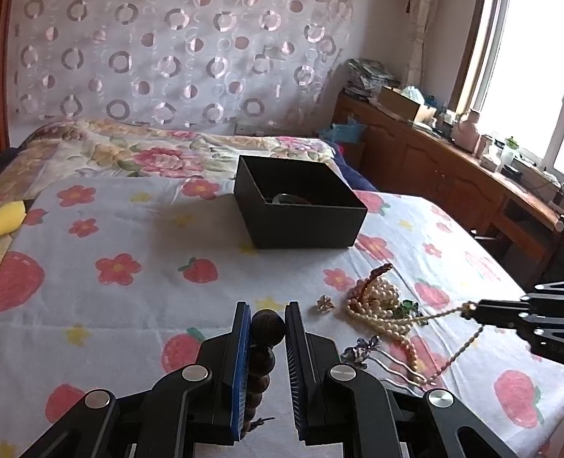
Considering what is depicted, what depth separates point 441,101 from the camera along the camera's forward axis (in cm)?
190.5

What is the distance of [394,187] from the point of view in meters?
1.86

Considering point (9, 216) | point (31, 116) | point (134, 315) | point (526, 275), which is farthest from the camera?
point (31, 116)

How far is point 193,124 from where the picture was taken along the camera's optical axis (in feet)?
6.73

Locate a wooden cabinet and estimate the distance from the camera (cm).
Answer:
(466, 171), 138.6 cm

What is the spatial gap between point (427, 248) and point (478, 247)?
0.15m

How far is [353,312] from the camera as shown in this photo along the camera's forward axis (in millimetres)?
288

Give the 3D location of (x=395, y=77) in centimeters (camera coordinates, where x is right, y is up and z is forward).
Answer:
(87.8, 115.9, 214.0)

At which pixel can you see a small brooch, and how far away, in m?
(324, 303), 0.288 m

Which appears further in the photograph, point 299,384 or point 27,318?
point 27,318

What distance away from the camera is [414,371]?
24.7 centimetres

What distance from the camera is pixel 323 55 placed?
80.55 inches

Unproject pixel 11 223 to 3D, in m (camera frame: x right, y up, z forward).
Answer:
(-0.558, 0.014, 0.483)

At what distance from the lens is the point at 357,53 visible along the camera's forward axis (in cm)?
213.9

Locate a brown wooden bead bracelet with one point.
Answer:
[264,362]

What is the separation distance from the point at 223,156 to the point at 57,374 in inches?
45.59

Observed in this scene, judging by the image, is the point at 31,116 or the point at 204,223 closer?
the point at 204,223

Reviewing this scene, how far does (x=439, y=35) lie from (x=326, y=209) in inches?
89.68

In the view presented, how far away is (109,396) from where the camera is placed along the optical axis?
0.06 metres

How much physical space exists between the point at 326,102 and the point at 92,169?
6.065ft
